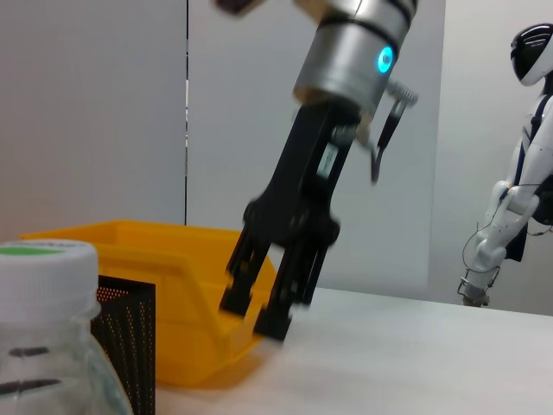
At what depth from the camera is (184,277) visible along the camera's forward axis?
1.422 ft

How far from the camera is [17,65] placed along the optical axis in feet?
1.809

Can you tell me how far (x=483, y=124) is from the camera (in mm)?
2405

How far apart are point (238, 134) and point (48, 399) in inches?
29.38

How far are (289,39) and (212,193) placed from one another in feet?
0.910

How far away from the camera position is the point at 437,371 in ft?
1.683

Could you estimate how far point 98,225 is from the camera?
1.923ft

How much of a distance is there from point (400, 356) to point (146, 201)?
432 millimetres

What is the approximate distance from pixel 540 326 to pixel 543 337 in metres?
0.042

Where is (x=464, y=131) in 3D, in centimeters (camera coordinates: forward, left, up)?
(243.0, -88.7, 35.9)

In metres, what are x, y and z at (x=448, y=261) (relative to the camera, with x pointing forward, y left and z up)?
(2.496, -0.835, -0.243)

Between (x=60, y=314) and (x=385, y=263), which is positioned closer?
(x=60, y=314)

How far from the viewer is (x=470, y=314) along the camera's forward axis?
27.45 inches

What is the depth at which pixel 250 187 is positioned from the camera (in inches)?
34.15

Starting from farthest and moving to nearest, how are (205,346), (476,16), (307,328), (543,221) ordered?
(476,16), (543,221), (307,328), (205,346)

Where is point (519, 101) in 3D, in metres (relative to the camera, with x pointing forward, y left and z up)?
(2.359, -1.104, 0.482)

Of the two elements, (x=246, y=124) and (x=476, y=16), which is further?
(x=476, y=16)

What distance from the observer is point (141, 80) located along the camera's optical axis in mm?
758

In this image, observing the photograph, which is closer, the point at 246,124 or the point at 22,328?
the point at 22,328

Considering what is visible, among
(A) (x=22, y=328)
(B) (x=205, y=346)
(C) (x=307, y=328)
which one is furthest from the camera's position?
(C) (x=307, y=328)

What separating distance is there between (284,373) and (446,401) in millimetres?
143

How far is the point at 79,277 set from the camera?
0.457 feet

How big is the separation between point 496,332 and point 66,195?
1.754ft
